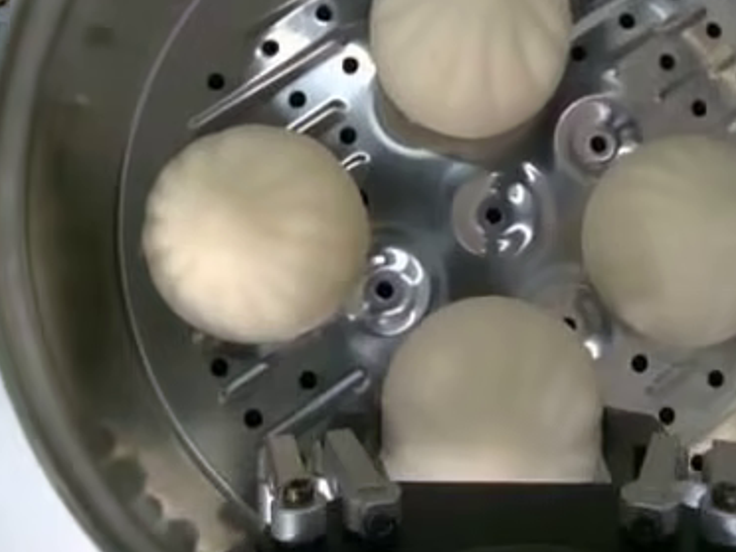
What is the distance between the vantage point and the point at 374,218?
25.4 cm

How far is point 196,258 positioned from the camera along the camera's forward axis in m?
0.214

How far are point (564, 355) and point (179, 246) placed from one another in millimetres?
133

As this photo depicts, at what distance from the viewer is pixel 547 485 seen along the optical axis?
0.160 metres

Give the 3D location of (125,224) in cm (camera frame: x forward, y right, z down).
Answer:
(25.5, -8.7, -1.9)

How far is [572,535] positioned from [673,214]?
121 millimetres

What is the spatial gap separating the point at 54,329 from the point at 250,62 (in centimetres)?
12.4

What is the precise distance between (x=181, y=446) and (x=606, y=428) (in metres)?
0.149

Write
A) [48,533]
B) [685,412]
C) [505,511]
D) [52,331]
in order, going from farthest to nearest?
[48,533]
[685,412]
[52,331]
[505,511]

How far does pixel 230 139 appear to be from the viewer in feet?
0.736

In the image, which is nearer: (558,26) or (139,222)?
(558,26)

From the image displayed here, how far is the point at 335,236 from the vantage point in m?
0.218

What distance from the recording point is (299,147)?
225 mm

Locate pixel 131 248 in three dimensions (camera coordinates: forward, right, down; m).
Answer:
(0.254, -0.085, -0.010)

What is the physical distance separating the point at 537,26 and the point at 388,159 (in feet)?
0.242

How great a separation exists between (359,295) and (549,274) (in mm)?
74

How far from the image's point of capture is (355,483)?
0.154 metres

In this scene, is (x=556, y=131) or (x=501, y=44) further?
(x=556, y=131)

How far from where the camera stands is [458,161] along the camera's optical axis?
9.95 inches

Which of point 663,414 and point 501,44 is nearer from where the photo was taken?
point 501,44

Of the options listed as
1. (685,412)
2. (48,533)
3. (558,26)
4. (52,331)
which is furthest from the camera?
(48,533)

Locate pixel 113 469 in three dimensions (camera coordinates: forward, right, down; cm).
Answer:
(19.5, -7.0, 5.4)

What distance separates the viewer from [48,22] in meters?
0.198
